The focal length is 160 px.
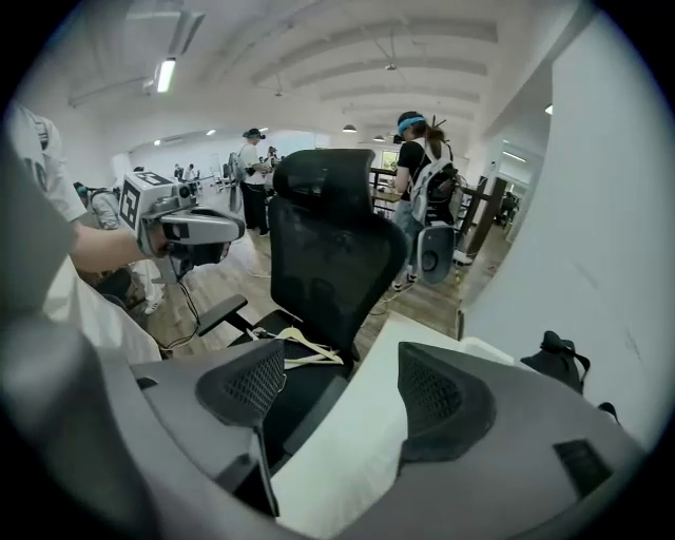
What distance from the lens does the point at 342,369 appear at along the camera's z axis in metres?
0.553

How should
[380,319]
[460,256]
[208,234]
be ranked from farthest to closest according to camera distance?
[460,256] > [380,319] > [208,234]

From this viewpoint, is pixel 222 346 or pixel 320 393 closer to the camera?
pixel 320 393

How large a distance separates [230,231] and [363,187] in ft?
0.868

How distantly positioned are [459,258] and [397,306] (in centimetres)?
149.4

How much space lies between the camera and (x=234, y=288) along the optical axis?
1.465 meters

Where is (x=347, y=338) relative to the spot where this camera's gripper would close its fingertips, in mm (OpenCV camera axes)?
(38, 205, 418)

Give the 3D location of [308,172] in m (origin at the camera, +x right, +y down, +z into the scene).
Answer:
(-0.085, -0.257, 0.415)

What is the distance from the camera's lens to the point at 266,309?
131.4cm

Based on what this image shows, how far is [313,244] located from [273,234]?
20.6 centimetres

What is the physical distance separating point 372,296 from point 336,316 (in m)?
0.168

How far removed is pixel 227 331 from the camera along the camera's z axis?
1.074 m

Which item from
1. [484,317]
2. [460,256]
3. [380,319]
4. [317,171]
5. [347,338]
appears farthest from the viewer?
[460,256]

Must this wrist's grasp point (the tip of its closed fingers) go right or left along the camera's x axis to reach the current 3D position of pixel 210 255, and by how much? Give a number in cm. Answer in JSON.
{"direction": "left", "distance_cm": 18.9}

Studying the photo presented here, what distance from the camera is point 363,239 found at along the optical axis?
409mm

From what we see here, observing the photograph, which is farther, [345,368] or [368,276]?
[345,368]

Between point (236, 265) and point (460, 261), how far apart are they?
10.137 ft

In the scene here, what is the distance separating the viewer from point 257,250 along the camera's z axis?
2.093 m

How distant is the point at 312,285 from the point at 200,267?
1979 mm

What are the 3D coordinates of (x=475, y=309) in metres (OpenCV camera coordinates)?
(1.118, 0.379, 1.058)

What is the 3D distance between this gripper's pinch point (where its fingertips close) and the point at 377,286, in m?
0.332

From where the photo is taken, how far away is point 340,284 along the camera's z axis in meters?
0.496

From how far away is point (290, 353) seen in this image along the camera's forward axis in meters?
0.601

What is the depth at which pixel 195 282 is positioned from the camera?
1451 millimetres

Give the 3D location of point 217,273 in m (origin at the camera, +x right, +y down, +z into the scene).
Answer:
(-1.405, 0.121, 1.616)

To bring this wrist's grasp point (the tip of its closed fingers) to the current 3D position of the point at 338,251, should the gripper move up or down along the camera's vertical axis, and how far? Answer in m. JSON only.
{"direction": "up", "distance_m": 0.088}

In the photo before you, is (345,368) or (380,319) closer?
(345,368)
